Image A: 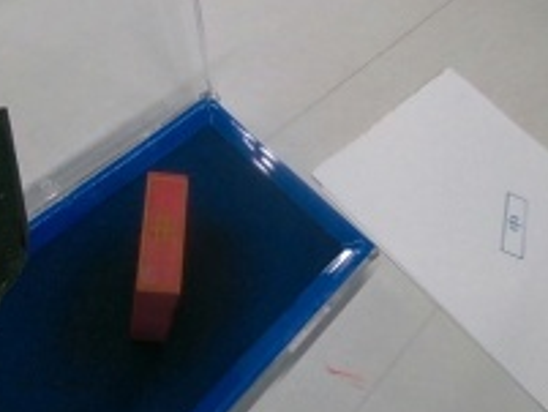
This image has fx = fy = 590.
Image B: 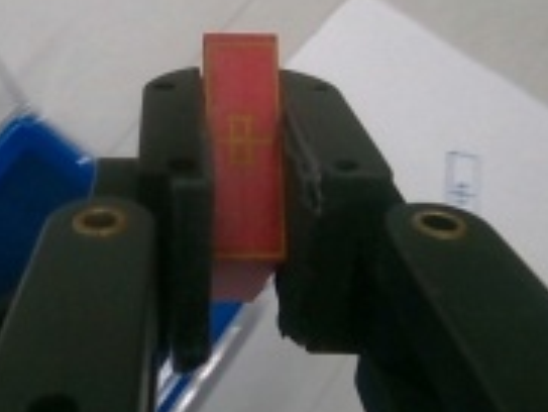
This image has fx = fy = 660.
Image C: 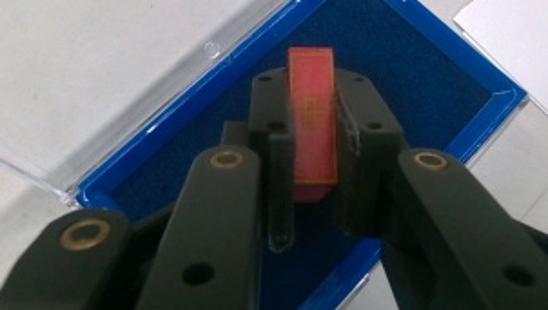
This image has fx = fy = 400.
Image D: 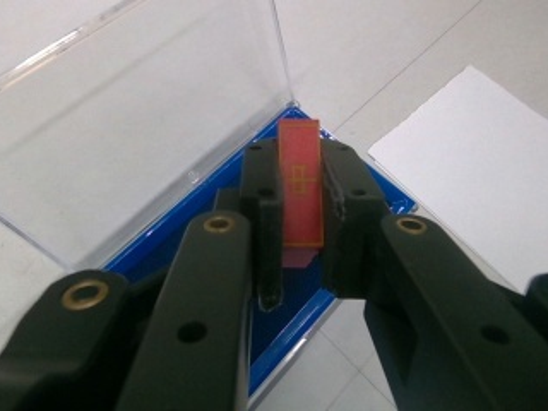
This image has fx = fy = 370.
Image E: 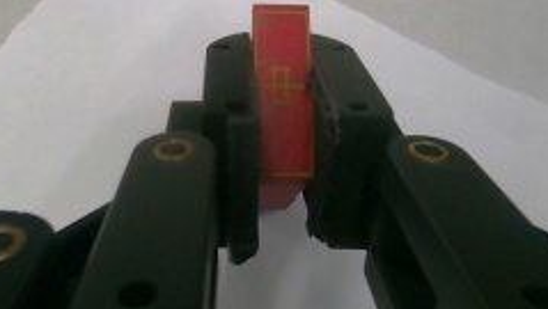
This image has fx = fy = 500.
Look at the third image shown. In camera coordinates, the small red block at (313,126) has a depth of 104 mm.
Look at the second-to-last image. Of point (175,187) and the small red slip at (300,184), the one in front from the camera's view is the small red slip at (300,184).
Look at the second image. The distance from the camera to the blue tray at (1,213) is 170 mm.
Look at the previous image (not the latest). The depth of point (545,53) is 250 mm.
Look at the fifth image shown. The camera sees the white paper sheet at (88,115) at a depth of 124 mm.
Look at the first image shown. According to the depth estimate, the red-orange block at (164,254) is 144 mm from the camera.
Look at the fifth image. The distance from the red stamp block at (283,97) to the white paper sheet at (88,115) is 54 mm.
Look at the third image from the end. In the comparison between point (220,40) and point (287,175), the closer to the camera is point (287,175).
